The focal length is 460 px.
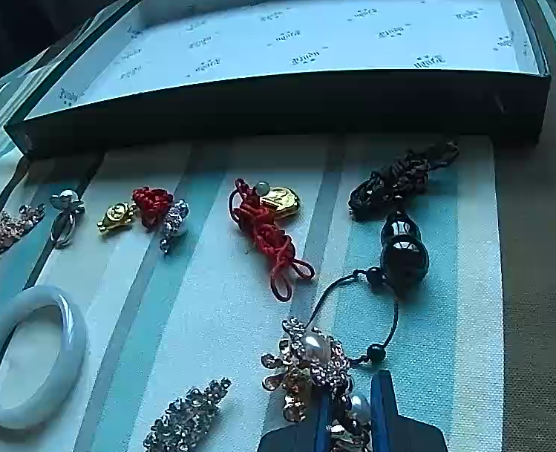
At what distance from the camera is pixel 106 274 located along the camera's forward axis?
0.202 m

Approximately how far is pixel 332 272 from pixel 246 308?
1.36 inches

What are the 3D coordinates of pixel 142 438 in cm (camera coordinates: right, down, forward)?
(-5.1, 7.3, 14.4)

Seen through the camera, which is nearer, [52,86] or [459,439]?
[459,439]

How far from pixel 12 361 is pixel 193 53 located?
0.822 feet

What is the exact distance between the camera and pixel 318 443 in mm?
85

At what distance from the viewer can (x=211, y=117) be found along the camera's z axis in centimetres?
23.1

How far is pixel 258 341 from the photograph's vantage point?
15.7cm

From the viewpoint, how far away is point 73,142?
0.270 metres

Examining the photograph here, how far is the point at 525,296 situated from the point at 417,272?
0.130ft

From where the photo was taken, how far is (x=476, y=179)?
178 mm

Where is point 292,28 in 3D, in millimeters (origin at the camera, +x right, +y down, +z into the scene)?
(6, -148, 316)

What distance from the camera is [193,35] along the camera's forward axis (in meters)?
0.358

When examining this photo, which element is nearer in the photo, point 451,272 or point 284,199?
point 451,272

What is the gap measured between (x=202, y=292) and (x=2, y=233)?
6.31 inches

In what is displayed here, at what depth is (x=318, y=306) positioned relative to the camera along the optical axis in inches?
6.24

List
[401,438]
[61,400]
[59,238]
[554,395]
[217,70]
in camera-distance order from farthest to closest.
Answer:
[217,70], [59,238], [61,400], [554,395], [401,438]

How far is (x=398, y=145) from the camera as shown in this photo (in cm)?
20.3

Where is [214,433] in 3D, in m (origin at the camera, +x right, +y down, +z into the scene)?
(-0.023, 0.068, 0.139)

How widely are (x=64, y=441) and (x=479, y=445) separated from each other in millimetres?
153

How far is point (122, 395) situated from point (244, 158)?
0.412ft

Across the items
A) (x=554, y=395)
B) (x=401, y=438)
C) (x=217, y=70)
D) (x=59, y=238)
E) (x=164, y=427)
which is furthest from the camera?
(x=217, y=70)

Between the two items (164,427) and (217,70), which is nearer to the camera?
(164,427)
